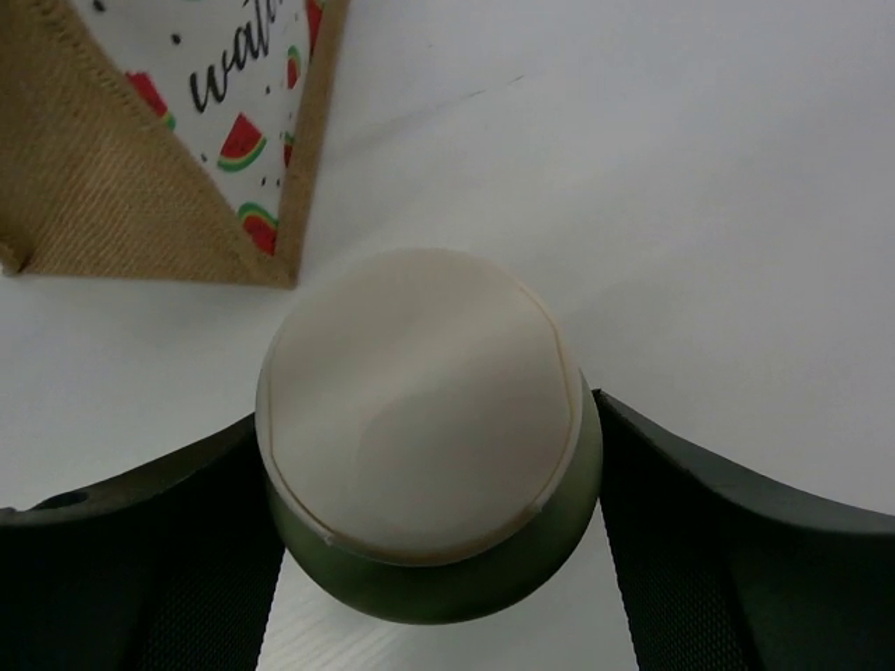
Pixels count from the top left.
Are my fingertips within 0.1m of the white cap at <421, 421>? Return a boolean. true
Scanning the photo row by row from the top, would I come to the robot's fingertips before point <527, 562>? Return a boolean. true
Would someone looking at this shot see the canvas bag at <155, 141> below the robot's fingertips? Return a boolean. false
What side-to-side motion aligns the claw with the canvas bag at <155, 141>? 9.4cm left
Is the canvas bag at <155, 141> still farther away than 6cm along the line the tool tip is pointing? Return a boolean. true
